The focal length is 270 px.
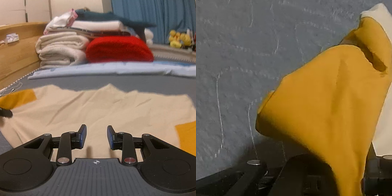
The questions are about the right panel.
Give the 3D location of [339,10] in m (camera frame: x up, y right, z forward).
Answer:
(0.162, 0.081, 0.470)

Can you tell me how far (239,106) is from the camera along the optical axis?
0.990 feet

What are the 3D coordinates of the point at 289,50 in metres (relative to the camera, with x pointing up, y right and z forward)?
(0.067, -0.007, 0.374)

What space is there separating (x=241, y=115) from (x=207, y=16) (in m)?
0.156

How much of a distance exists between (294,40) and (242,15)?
0.281ft

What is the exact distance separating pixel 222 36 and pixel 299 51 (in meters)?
0.112

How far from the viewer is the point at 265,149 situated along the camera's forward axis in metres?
0.286

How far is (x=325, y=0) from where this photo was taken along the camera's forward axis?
0.469 meters

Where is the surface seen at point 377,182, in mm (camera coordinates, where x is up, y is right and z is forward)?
(-34, 32, 98)

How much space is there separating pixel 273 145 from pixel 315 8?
262 mm

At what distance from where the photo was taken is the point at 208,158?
0.843 feet

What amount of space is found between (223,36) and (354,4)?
0.283 metres

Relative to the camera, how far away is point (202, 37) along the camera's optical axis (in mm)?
330

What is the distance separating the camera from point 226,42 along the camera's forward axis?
0.341 m

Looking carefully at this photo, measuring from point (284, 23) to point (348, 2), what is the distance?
170mm

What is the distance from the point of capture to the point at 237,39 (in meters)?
0.350

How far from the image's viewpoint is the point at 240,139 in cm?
28.1

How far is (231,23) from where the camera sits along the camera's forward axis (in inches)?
14.18
